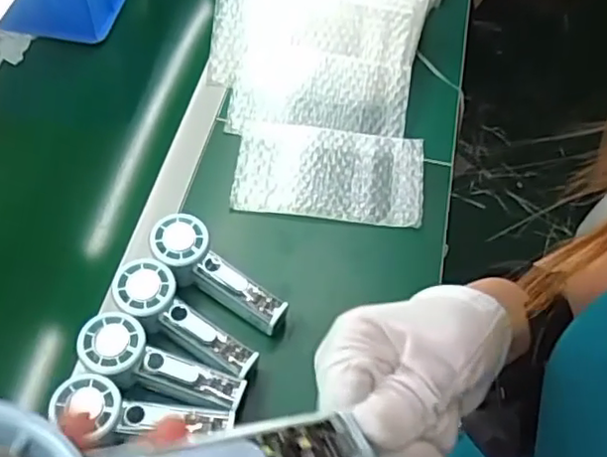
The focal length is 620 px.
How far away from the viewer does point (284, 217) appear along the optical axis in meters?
0.704

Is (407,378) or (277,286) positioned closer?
(407,378)

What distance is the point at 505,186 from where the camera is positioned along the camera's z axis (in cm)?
170.3

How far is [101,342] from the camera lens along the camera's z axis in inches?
21.83

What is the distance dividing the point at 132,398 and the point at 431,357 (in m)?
0.384

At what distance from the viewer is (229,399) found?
0.560 meters

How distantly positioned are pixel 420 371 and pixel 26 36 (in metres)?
0.814

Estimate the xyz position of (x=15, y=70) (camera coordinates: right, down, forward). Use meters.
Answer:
(-0.392, -0.215, 0.850)

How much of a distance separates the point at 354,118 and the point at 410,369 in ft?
1.869

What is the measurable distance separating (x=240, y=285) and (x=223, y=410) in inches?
4.71

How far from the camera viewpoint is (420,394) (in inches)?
9.05

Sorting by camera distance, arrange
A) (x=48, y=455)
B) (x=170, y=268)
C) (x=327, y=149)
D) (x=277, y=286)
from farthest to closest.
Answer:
1. (x=327, y=149)
2. (x=277, y=286)
3. (x=170, y=268)
4. (x=48, y=455)

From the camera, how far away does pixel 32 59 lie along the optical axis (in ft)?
2.838

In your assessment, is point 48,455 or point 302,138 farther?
point 302,138

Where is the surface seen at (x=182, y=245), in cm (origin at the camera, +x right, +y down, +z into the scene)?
(-12.0, 1.7, 61.5)

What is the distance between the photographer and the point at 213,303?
0.641m

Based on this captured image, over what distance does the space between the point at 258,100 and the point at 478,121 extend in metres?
1.227

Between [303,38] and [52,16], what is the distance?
0.330 metres

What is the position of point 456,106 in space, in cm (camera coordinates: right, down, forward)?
(19.9, -15.8, 81.3)

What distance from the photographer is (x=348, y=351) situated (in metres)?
0.242

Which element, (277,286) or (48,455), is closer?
(48,455)

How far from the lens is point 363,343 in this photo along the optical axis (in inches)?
9.62

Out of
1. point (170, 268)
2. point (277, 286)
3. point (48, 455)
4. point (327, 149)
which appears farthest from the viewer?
point (327, 149)
